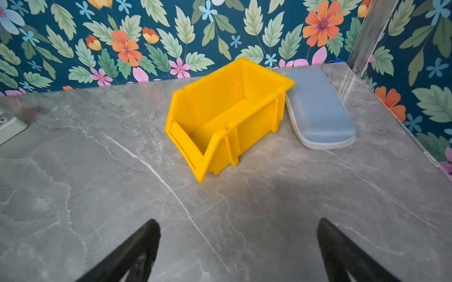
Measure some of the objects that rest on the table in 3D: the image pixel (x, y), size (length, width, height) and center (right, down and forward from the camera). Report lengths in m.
yellow plastic bin: [213, 119]; [0.173, 0.119, 0.076]; [0.001, -0.037, 0.252] m

